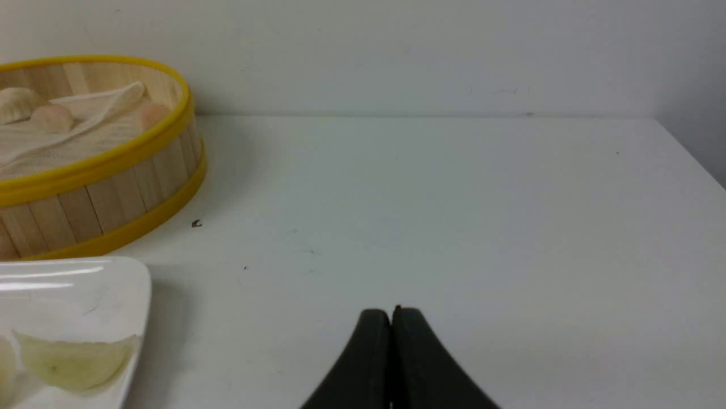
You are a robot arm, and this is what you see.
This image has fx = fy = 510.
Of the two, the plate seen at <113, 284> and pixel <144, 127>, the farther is pixel <144, 127>.
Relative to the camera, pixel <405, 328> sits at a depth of 103 millimeters.
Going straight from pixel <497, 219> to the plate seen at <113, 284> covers 289 millimeters.
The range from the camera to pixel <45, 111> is 510 millimeters.
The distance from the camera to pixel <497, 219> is 423 millimeters.
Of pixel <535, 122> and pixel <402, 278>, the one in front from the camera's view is pixel <402, 278>.
